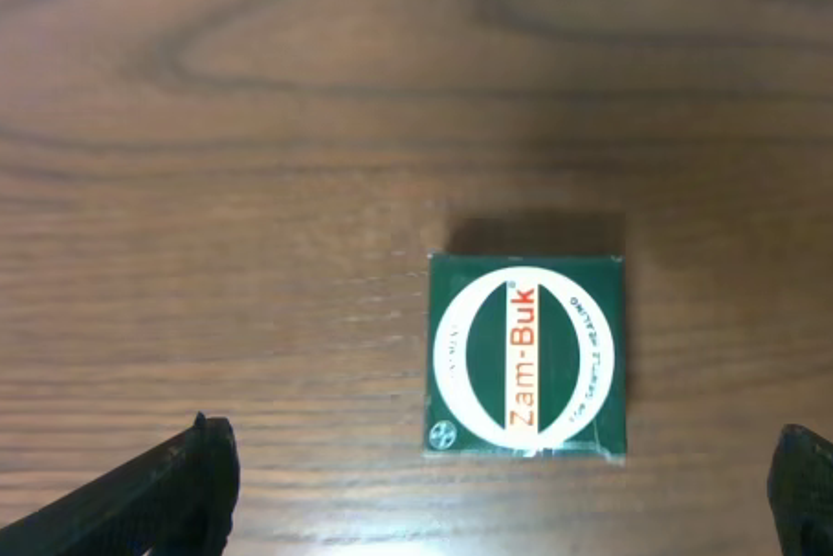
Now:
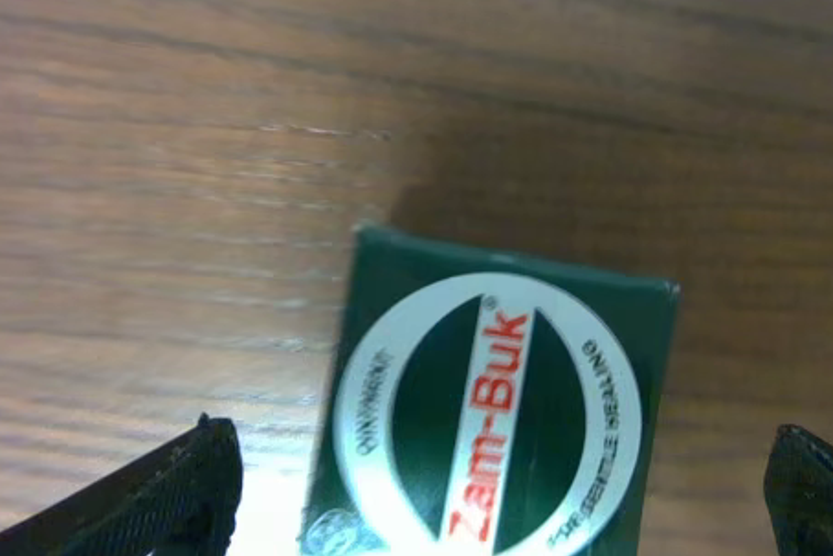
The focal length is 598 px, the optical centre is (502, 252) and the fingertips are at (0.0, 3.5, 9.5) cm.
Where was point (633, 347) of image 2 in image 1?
[600, 297]
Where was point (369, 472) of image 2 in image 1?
[458, 395]
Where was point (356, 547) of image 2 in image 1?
[458, 440]
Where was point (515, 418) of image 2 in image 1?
[537, 349]
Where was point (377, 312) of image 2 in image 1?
[447, 301]
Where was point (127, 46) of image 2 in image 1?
[275, 178]
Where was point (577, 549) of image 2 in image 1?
[586, 422]
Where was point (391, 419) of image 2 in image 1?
[466, 361]
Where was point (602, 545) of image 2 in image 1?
[602, 418]
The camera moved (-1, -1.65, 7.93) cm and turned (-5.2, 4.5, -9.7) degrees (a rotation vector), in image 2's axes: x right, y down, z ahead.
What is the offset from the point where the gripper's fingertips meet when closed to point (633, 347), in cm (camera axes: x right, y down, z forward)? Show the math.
In image 1: (600, 297)
Lens distortion: small
With the camera's turn undone = (600, 297) rotated by (5.2, -4.5, 9.7) degrees = (548, 254)
Disparity in y = 254 - 347 = -93 px
Pixels from centre = 254 - 252 = 2 px
Depth = (focal length * move down - pixels from centre * move ahead) / disparity = (598 * (-1.65) - 2 * 7.93) / (-93) = (-986.7 - 15.86) / (-93) = -1002.56 / (-93) = 10.8 cm
Right of the camera = (x - centre x) * depth / focal length = (633 - 502) * 10.8 / 598 = 2.4 cm
Down from the camera = (y - centre y) * depth / focal length = (347 - 252) * 10.8 / 598 = 1.7 cm
Offset = (right, down, depth) - fingertips = (2.4, 1.7, 10.8) - (0.0, 3.5, 9.5) = (2.4, -1.8, 1.3) cm
Would the fingertips close on that exact spot? no
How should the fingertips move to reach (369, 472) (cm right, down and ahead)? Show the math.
In image 1: (458, 395)
Lens distortion: small
With the camera's turn undone = (458, 395) rotated by (5.2, -4.5, 9.7) degrees = (393, 327)
Disparity in y = 327 - 472 = -145 px
Pixels from centre = 327 - 252 = 75 px
Depth = (focal length * move down - pixels from centre * move ahead) / disparity = (598 * (-1.65) - 75 * 7.93) / (-145) = (-986.7 - 594.75) / (-145) = -1581.45 / (-145) = 10.9 cm
Right of the camera = (x - centre x) * depth / focal length = (369 - 502) * 10.9 / 598 = -2.4 cm
Down from the camera = (y - centre y) * depth / focal length = (472 - 252) * 10.9 / 598 = 4.0 cm
Offset = (right, down, depth) - fingertips = (-2.4, 4.0, 10.9) - (0.0, 3.5, 9.5) = (-2.4, 0.5, 1.4) cm
Would the fingertips close on that exact spot? maybe
